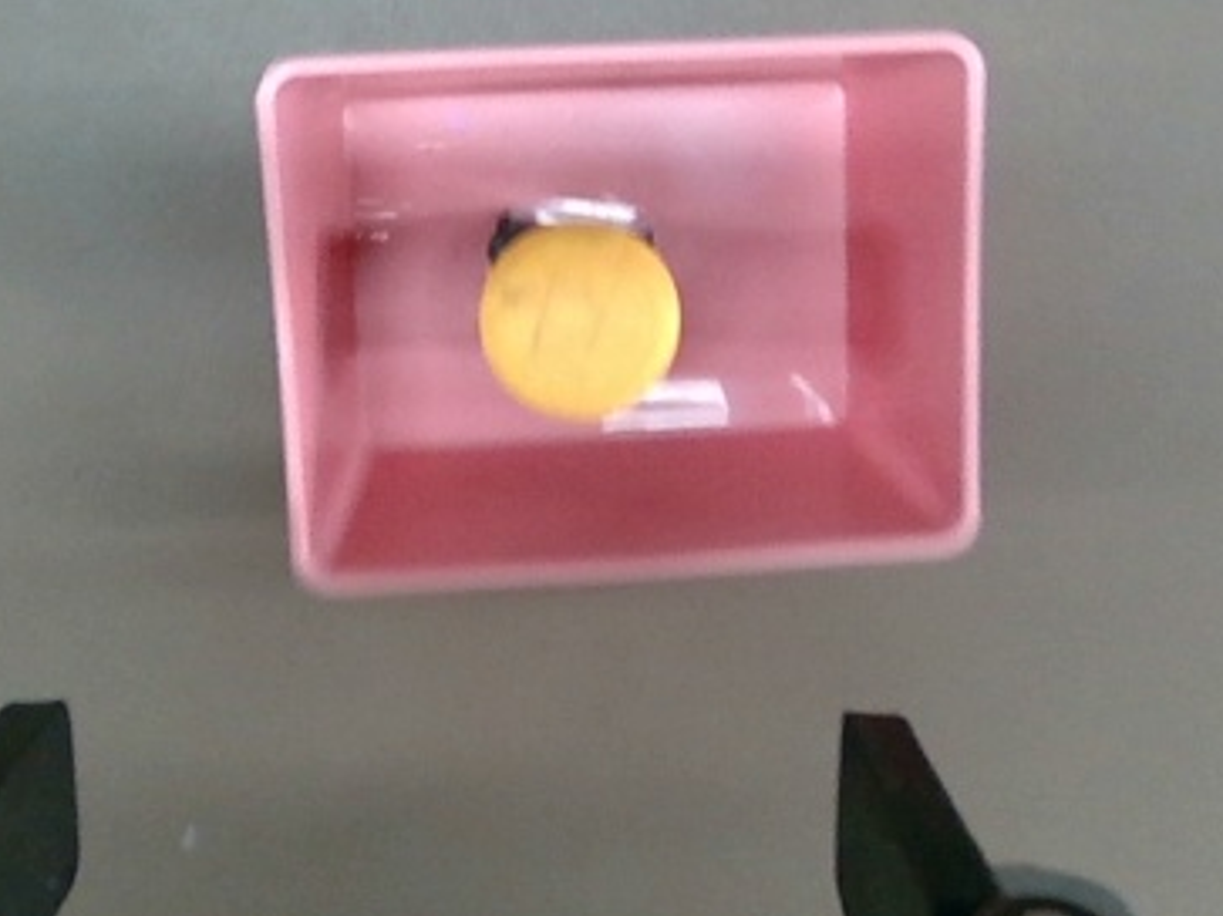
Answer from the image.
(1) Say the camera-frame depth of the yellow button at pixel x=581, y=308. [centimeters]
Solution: From the lens, the yellow button at pixel x=581, y=308 is about 24.8 centimeters away.
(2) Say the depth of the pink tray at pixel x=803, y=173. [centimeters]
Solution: From the lens, the pink tray at pixel x=803, y=173 is about 33.0 centimeters away.
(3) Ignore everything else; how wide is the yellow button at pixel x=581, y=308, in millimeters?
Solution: Edge to edge, the yellow button at pixel x=581, y=308 spans 38 millimeters.
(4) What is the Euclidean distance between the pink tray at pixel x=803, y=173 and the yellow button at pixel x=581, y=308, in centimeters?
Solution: The Euclidean distance from the pink tray at pixel x=803, y=173 to the yellow button at pixel x=581, y=308 measures 10.6 centimeters.
